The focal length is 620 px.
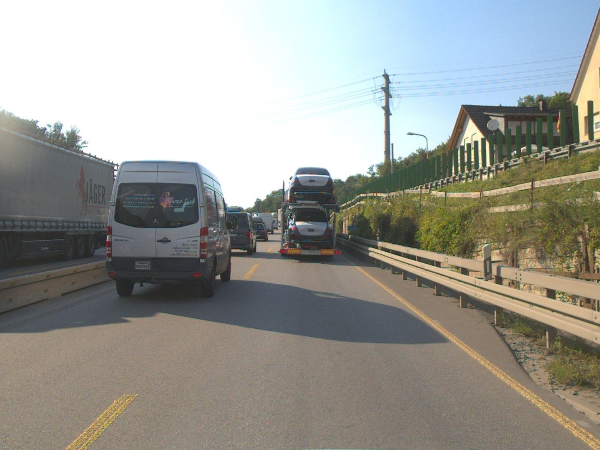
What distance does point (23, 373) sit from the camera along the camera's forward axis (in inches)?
251

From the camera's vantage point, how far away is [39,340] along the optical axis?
8.18 meters

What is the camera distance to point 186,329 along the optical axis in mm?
9037

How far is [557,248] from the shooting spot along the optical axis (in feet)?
39.0

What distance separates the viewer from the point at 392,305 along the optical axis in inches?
470

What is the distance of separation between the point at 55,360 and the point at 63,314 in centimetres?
380

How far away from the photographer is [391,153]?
74384 millimetres

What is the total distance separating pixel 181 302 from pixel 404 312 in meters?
4.29

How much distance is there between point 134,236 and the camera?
1117cm

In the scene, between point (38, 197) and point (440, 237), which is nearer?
point (440, 237)

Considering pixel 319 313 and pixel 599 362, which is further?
pixel 319 313

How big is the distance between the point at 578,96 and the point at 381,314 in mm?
37256

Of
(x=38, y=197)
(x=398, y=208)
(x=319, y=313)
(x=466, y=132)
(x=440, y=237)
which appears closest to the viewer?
(x=319, y=313)

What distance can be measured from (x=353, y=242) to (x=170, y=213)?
63.0ft

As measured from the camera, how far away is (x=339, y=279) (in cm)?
1779

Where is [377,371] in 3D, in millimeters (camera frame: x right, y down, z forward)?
(828, 1486, 6603)

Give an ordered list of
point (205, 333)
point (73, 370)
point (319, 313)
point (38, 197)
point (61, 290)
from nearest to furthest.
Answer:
1. point (73, 370)
2. point (205, 333)
3. point (319, 313)
4. point (61, 290)
5. point (38, 197)

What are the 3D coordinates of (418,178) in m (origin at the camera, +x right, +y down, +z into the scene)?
(6.42, -2.37, 33.43)

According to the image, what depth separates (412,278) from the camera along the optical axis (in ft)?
59.9

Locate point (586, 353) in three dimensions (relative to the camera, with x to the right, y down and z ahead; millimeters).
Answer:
(3458, 1482, 7430)

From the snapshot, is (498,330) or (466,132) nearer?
(498,330)

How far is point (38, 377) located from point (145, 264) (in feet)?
16.6

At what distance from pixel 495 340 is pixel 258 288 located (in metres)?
7.33
